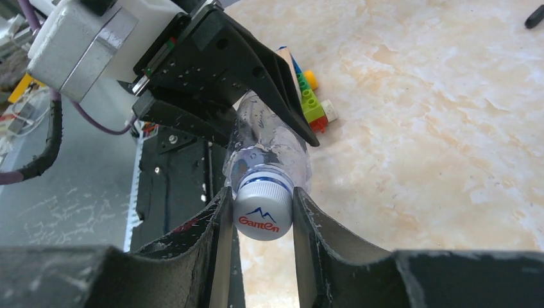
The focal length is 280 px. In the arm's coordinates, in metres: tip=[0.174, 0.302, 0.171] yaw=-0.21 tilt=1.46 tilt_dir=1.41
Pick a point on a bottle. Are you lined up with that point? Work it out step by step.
Bottle: pixel (267, 169)
Spot straight below the gripper: (264, 194)
Error right in the picture ≈ 0.002 m
Error up in the picture ≈ 0.013 m
Picture right, in the arm's axes = (cos(yaw), sin(yaw)) = (cos(-0.21), sin(-0.21)) = (0.978, -0.208)
Picture up, in the arm's axes = (-sin(yaw), cos(yaw)) = (0.208, 0.978)
Move = error right × picture right + error up × picture up = 0.002 × (0.978, -0.208) + 0.013 × (0.208, 0.978) = (0.005, 0.012) m
Target = tip + move = (0.174, 0.302) + (0.005, 0.012) = (0.179, 0.314) m
Distance to move = √(0.005² + 0.012²) = 0.013 m
Lined up (within 0.02 m)? 0.013 < 0.02, so yes
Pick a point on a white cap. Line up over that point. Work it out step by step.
White cap: pixel (263, 202)
Spot straight below the gripper: (264, 194)
Error right in the picture ≈ 0.003 m
Error up in the picture ≈ -0.010 m
Picture right, in the arm's axes = (cos(yaw), sin(yaw)) = (cos(-0.21), sin(-0.21)) = (0.978, -0.208)
Picture up, in the arm's axes = (-sin(yaw), cos(yaw)) = (0.208, 0.978)
Move = error right × picture right + error up × picture up = 0.003 × (0.978, -0.208) + (-0.010) × (0.208, 0.978) = (0.001, -0.010) m
Target = tip + move = (0.174, 0.302) + (0.001, -0.010) = (0.175, 0.292) m
Distance to move = √(0.001² + (-0.010)²) = 0.010 m
Lined up before moving (within 0.02 m)? 0.010 < 0.02, so yes
